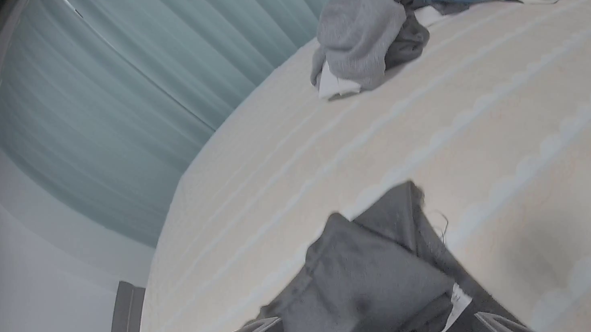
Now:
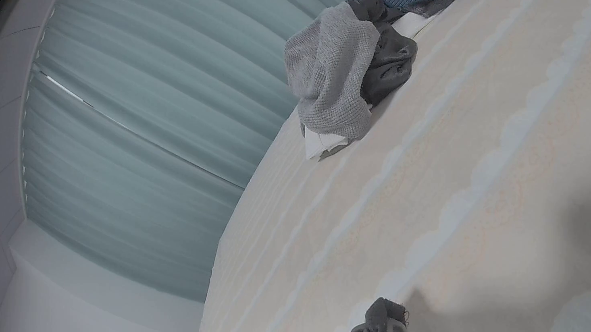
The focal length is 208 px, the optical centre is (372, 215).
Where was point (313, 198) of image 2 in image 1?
[321, 127]
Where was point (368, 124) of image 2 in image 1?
[380, 81]
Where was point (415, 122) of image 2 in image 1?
[420, 86]
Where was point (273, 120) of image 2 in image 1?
[262, 67]
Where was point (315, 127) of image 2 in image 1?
[340, 72]
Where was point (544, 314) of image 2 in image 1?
[486, 184]
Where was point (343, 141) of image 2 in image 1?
[357, 89]
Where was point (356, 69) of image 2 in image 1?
[385, 39]
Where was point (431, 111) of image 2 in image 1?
[433, 82]
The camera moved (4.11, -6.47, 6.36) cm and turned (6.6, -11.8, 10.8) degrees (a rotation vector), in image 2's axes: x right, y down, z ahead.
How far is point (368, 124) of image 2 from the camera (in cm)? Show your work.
In image 1: (380, 81)
Lens distortion: too large to triangulate
Depth ≈ 22.0 cm
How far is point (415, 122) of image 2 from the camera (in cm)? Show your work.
In image 1: (420, 86)
Lens distortion: too large to triangulate
Depth ≈ 16.8 cm
